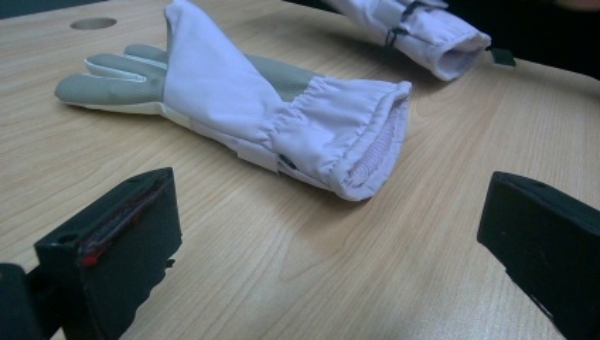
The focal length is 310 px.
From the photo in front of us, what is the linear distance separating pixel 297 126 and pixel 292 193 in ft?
0.12

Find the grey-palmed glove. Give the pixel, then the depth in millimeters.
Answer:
(234,106), 177 millimeters

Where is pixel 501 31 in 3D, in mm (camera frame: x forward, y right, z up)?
(365, 241, 166)

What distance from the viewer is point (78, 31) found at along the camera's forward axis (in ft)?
1.14

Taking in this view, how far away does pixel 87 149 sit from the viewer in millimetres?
194

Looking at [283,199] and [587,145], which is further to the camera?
[587,145]

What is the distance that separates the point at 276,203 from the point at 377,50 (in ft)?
0.84

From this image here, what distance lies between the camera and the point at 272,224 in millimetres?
157

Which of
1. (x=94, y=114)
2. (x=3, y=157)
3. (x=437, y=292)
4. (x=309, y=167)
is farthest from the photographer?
(x=94, y=114)

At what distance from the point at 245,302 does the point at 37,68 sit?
11.80 inches

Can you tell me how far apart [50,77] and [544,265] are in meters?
0.35

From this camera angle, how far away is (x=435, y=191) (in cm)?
18.1

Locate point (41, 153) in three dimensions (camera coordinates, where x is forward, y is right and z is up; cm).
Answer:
(18.8, -16.0, 1.0)

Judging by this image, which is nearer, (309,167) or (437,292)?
(437,292)

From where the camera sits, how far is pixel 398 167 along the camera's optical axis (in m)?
0.20

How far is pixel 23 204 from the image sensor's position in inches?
6.21

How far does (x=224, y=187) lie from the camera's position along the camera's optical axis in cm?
17.4

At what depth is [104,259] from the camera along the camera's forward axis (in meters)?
0.06
